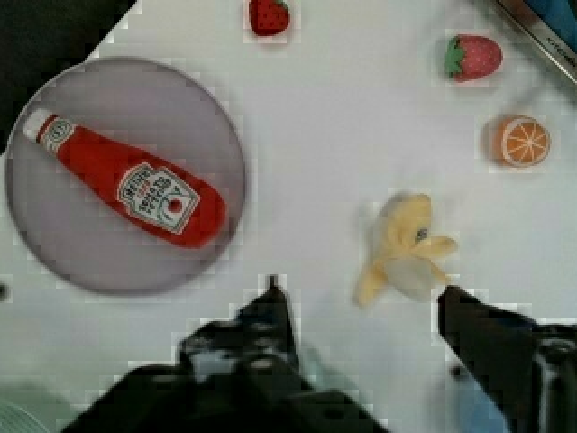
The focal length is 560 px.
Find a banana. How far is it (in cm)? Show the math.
Pixel: (406, 251)
Edge pixels: (380, 244), (445, 273)
Size in pixels = √((445 − 380)² + (273 − 244)²) = 71 px
True size ≈ 7.7 cm
Distance = focal length × true size ÷ size in pixels = 560 × 7.7 ÷ 71 = 60.7 cm
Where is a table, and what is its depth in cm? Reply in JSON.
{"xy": [320, 134], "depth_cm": 60.1}
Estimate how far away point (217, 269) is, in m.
0.59
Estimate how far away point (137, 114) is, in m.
0.58
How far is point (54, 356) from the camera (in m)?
0.59
